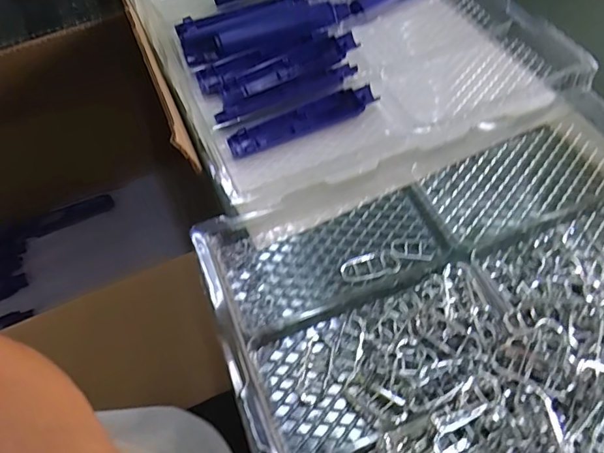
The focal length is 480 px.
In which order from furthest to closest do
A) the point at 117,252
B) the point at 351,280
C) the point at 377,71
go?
the point at 117,252
the point at 377,71
the point at 351,280

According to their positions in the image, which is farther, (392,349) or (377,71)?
(377,71)

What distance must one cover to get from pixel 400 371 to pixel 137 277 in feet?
1.134

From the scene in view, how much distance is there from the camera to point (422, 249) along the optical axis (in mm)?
437

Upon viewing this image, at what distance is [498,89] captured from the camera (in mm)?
545

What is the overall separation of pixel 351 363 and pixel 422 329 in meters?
0.064

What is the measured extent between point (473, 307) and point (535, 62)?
1.102ft

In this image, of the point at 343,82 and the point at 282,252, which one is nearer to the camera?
the point at 282,252

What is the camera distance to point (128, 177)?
913mm

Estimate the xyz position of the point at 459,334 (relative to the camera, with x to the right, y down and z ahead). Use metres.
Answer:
(0.126, 0.086, 0.386)

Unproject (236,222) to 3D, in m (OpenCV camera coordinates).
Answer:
(-0.059, -0.004, 0.439)

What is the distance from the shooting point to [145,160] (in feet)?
2.957

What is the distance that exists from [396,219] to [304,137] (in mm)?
138

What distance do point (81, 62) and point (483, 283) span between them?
59.1cm

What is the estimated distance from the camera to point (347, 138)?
0.505 metres

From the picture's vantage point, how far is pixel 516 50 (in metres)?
0.584

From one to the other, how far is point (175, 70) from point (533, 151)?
0.414 metres

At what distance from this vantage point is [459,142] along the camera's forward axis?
19.35 inches

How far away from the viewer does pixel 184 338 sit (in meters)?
0.571

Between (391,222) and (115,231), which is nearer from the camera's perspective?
(391,222)

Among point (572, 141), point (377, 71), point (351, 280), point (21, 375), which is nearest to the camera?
point (21, 375)

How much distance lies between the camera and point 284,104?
0.540 m

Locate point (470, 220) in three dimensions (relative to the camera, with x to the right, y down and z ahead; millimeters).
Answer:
(159, -5, 456)
